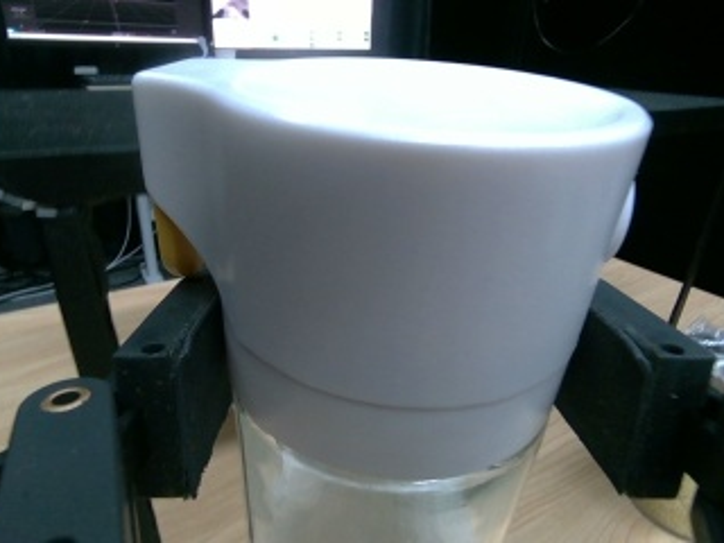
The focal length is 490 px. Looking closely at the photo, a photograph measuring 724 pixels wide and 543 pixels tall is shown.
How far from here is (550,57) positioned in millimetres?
1478

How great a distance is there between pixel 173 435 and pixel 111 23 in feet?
6.003

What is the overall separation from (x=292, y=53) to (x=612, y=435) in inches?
77.03

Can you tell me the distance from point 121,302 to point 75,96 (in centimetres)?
26.9

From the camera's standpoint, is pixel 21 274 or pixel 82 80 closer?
pixel 82 80

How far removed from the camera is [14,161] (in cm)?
13.4

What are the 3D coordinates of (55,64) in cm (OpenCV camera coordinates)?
(-107.5, -72.7, 165.9)

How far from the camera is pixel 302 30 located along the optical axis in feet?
5.888

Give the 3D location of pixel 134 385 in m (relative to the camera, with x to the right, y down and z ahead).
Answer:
(-0.031, 0.016, 0.066)

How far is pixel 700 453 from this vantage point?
68 mm

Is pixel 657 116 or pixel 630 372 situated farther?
pixel 657 116

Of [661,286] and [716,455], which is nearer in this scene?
[716,455]

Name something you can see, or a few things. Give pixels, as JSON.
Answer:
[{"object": "white cap", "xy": [390, 227]}]

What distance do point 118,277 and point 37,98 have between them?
1843 mm

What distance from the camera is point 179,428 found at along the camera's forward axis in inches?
2.64

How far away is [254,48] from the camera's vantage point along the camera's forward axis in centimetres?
176.9

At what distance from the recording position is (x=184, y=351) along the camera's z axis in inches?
2.66

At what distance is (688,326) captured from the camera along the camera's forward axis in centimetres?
51.2
